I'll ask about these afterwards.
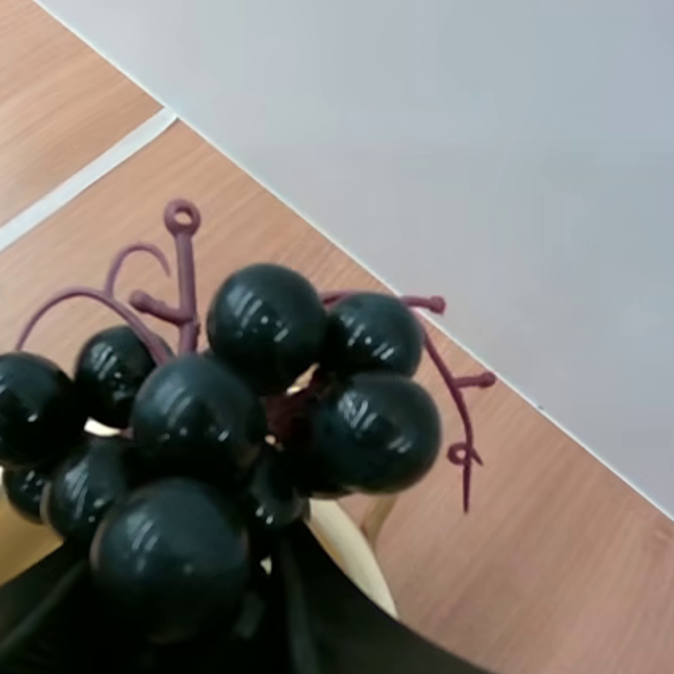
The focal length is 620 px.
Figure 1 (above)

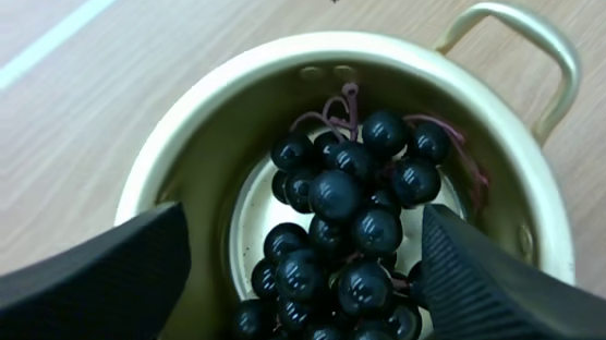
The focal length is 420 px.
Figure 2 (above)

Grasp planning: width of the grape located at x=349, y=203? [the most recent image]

1.9 cm

